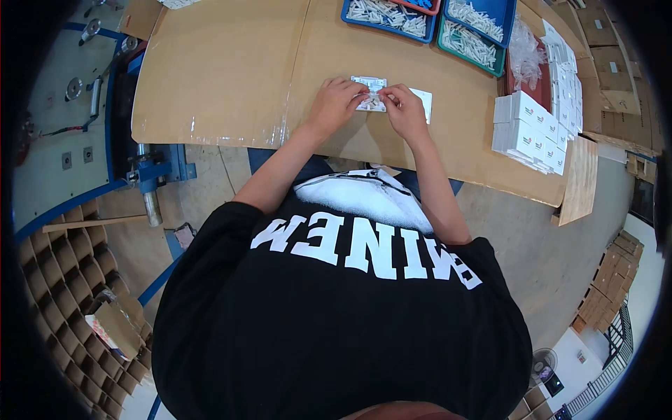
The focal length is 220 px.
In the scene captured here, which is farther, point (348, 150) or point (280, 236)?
point (348, 150)

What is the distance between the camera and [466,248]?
1.162 feet

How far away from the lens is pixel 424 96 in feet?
1.543

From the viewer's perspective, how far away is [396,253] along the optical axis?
247 mm

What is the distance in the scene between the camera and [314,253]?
8.52 inches

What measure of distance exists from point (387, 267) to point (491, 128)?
0.577m

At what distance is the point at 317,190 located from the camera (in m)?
0.342

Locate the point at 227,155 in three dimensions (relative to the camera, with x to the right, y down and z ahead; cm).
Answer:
(-70.3, -29.2, 116.8)

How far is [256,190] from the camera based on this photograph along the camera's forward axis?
35.9 centimetres

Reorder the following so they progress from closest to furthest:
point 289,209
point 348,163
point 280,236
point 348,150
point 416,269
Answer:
point 416,269
point 280,236
point 289,209
point 348,150
point 348,163

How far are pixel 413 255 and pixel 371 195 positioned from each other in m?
0.122

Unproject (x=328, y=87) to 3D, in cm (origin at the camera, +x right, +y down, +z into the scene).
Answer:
(-2.5, -23.1, 38.6)

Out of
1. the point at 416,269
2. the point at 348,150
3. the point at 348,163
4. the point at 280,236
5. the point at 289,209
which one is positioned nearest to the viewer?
the point at 416,269

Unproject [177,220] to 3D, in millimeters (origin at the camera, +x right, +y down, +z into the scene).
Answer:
(-1220, 130, 1255)

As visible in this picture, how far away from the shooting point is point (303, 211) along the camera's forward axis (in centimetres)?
31.6

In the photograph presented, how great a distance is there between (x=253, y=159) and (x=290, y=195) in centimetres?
24.3

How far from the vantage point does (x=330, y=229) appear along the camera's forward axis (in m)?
0.256

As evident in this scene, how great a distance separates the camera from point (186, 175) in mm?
1150

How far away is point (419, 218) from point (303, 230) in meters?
0.185

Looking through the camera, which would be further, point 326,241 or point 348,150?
point 348,150

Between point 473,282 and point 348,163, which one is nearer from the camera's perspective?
point 473,282

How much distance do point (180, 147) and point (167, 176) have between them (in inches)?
8.64

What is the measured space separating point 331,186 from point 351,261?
15.3cm
